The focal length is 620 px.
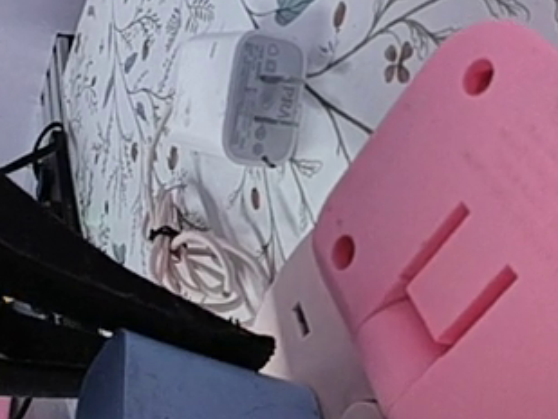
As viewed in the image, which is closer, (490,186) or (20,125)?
(490,186)

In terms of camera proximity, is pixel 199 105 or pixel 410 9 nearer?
pixel 410 9

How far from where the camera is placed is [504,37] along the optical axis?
82 millimetres

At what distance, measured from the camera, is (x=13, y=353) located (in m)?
0.126

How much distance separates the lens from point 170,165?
0.286 metres

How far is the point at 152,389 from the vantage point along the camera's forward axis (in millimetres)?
99

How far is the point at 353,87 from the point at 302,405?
94 millimetres

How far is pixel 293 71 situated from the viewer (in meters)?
0.191

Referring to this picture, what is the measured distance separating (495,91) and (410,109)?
0.017 m

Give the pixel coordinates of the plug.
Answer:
[264, 98]

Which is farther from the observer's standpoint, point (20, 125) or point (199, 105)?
point (20, 125)

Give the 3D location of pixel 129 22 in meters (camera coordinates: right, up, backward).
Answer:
(-0.094, 0.113, -0.362)

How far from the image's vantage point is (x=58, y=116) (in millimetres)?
521

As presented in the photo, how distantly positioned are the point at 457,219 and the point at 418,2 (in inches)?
3.50

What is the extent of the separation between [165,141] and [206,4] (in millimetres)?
70

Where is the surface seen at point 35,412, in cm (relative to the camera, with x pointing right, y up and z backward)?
(-25.7, -21.2, -59.1)

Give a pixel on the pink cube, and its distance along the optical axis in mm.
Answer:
[555,284], 66 mm

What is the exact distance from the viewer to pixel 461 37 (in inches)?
3.48

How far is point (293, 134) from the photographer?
0.645 ft
